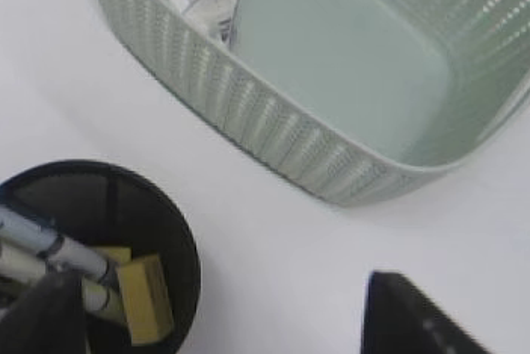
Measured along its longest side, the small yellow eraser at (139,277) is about 3.1 cm.
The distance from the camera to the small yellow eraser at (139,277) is 28.5 cm.
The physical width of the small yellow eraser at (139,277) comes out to 1.7 cm.
